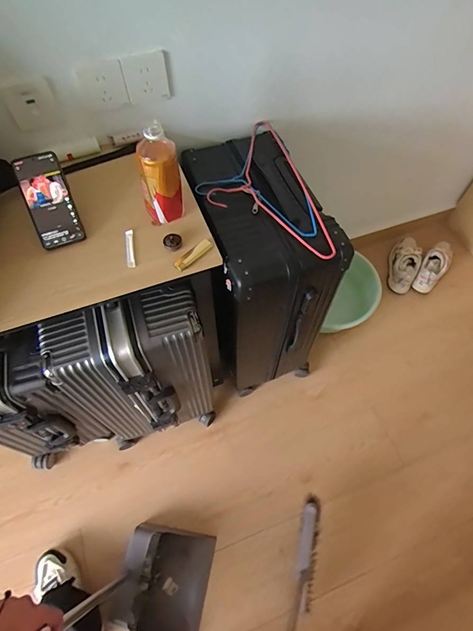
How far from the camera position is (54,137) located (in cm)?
78.0

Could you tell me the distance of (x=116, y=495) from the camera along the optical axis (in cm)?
110.3

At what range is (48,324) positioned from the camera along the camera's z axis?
0.70 metres

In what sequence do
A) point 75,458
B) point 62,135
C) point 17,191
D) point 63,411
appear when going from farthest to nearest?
1. point 75,458
2. point 63,411
3. point 62,135
4. point 17,191

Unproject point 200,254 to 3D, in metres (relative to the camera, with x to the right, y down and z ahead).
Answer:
(-0.066, -0.112, 0.684)

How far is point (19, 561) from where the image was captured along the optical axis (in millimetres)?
1016

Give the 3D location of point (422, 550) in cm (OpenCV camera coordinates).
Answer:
(52.3, 66.1, 104.8)

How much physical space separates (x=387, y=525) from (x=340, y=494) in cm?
14.8

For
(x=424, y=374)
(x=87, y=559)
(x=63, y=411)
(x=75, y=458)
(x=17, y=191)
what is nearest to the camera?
(x=17, y=191)

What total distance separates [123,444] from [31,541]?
0.34m

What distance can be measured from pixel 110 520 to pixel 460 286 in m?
1.47

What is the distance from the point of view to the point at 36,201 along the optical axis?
66.9 centimetres

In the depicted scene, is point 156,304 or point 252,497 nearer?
point 156,304

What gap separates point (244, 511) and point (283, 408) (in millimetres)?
329

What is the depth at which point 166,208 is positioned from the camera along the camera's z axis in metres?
0.69

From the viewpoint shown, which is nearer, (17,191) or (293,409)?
(17,191)

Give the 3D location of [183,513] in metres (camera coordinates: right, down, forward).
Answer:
(-0.154, 0.581, 1.093)

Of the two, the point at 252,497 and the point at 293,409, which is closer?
the point at 252,497

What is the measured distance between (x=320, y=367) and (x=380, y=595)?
0.66 metres

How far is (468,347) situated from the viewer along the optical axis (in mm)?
1322

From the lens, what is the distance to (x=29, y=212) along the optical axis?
2.199 feet

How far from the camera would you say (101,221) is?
28.53 inches

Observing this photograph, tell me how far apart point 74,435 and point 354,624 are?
88.6 centimetres
